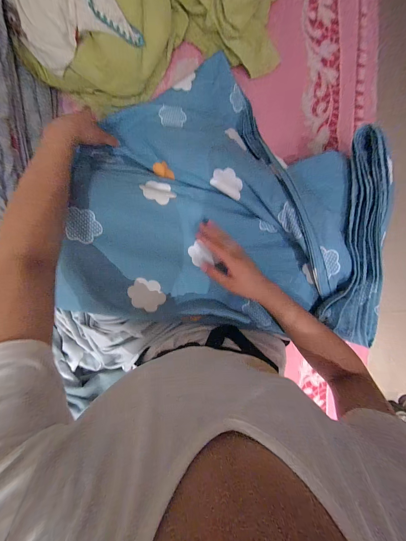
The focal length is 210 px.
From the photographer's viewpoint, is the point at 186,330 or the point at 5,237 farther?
the point at 186,330

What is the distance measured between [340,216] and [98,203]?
43.3cm

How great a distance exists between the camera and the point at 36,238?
251mm

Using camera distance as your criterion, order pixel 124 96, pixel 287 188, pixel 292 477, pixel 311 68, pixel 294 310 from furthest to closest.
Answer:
pixel 311 68, pixel 124 96, pixel 287 188, pixel 294 310, pixel 292 477

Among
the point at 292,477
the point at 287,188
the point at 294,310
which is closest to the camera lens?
the point at 292,477

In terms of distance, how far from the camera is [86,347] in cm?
43.9

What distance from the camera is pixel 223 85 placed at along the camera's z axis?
1.751 ft

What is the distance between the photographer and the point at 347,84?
1.909ft

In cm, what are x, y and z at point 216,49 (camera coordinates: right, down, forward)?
(2.9, -51.9, 52.4)

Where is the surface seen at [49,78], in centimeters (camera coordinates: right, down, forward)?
(-32.9, -40.7, 45.2)

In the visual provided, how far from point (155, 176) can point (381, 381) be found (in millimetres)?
1991

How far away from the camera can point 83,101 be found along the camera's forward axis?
511 mm

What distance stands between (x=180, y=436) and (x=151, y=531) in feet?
0.19

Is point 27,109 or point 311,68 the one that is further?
point 311,68

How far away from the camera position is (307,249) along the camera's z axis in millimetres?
405

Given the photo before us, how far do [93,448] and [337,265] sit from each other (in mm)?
428

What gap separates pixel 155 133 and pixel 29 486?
22.10 inches

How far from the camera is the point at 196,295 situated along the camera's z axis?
1.395ft

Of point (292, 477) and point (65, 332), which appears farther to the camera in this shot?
point (65, 332)

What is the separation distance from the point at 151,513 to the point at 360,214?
0.49 metres

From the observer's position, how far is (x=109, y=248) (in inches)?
14.66

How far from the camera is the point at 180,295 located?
41.7 cm

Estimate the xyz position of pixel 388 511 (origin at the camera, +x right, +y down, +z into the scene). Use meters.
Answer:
(0.133, 0.175, 0.158)
